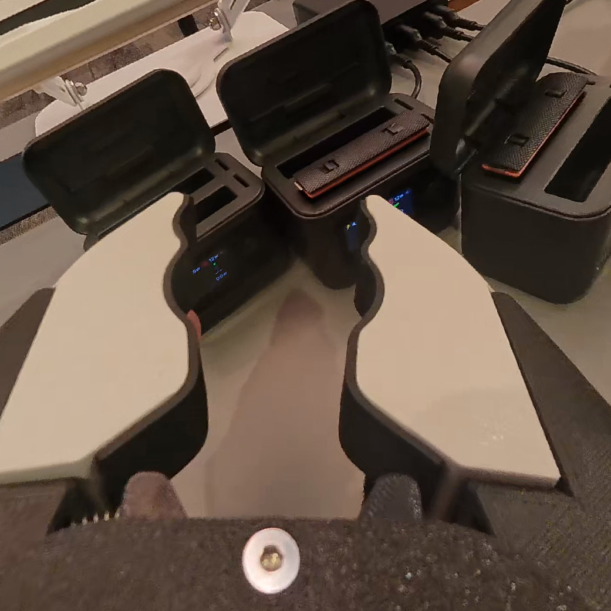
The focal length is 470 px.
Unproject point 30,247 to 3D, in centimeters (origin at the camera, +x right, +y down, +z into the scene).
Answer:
(-17.2, -3.9, 28.2)

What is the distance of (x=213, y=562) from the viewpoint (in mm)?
53

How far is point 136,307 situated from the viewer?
8.6cm

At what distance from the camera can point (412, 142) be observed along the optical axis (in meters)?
0.18

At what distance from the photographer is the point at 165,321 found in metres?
0.08

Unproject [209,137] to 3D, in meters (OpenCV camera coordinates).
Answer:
(-0.046, -0.081, 0.210)

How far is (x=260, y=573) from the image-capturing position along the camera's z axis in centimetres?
5.6

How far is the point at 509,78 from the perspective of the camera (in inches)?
6.43

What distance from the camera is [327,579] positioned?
5.3cm

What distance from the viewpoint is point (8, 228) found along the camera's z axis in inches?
12.01

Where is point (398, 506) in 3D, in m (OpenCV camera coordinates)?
(0.011, 0.023, 0.063)

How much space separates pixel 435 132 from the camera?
0.15 metres
